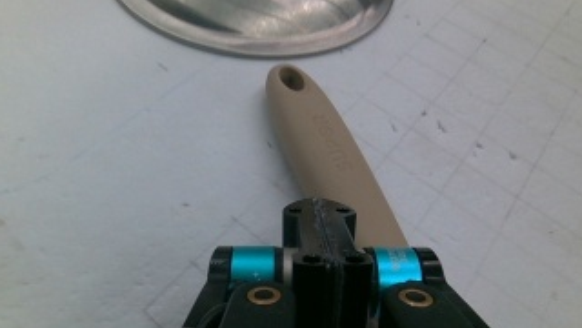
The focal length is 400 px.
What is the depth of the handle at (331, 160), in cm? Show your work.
Physical size ≈ 2.1 cm
Opposite edges: (296, 180), (357, 147)
Size in pixels = √((357 − 296)² + (180 − 147)²) = 69 px
Distance from the camera = focal length × physical size / size in pixels = 400 × 2.1 / 69 = 12.2 cm
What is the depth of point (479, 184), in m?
0.149
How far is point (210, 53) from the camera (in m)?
0.168
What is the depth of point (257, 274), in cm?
7.8
